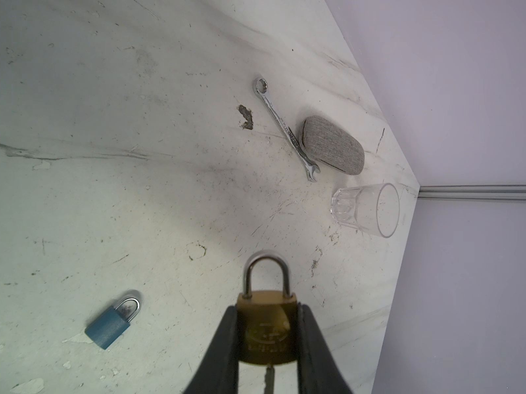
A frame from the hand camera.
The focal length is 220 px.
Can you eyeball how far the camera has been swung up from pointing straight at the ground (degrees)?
37
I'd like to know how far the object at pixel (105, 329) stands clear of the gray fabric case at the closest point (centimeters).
26.6
